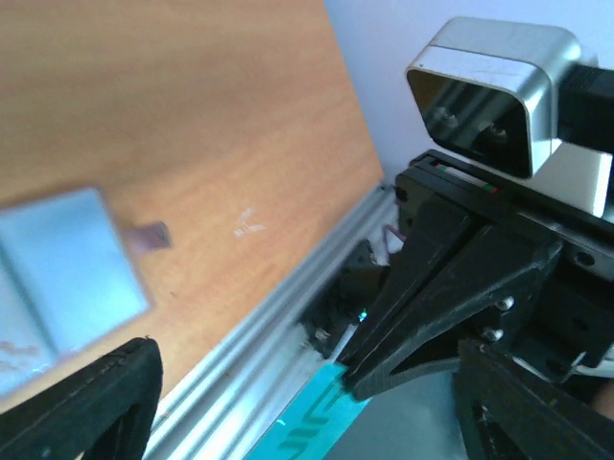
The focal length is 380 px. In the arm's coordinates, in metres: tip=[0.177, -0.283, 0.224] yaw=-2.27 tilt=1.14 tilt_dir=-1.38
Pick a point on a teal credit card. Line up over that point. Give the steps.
Teal credit card: pixel (322, 411)
Spot straight below the gripper: (16, 352)
Error right in the picture ≈ 0.040 m
Error up in the picture ≈ -0.018 m
Picture right, in the arm's axes = (cos(yaw), sin(yaw)) = (cos(-2.27), sin(-2.27)) = (-0.644, -0.765)
Picture up, in the arm's axes = (-sin(yaw), cos(yaw)) = (0.765, -0.644)
Move = error right × picture right + error up × picture up = 0.040 × (-0.644, -0.765) + (-0.018) × (0.765, -0.644) = (-0.040, -0.019) m
Goal = tip + move = (0.177, -0.283) + (-0.040, -0.019) = (0.137, -0.302) m
Distance to move = √((-0.040)² + (-0.019)²) = 0.044 m
Lined up already (within 0.02 m)? 0.044 ≥ 0.02, so no
